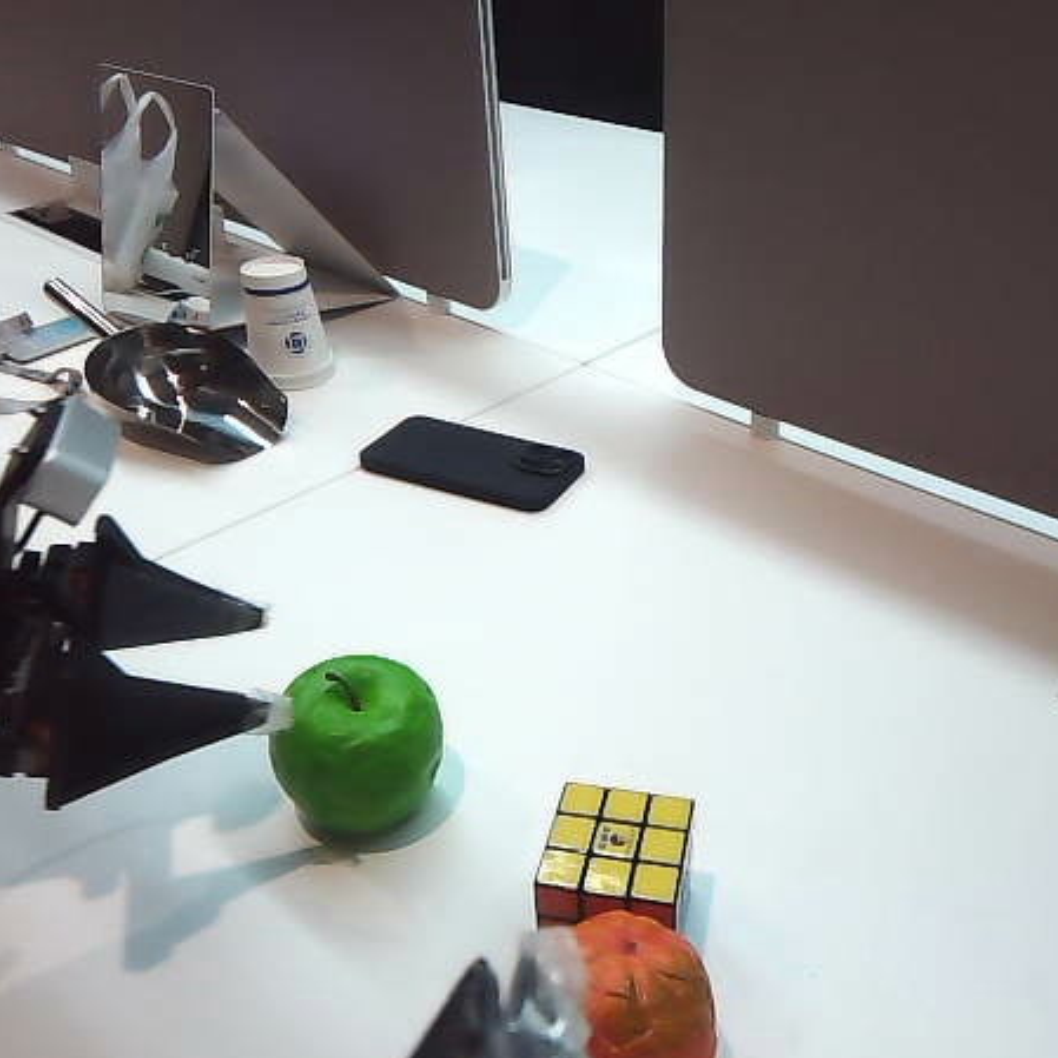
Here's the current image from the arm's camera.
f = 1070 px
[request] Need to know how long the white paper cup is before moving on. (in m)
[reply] 0.111
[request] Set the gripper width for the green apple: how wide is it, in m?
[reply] 0.077
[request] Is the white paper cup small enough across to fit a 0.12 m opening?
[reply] yes
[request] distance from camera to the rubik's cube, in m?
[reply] 0.437
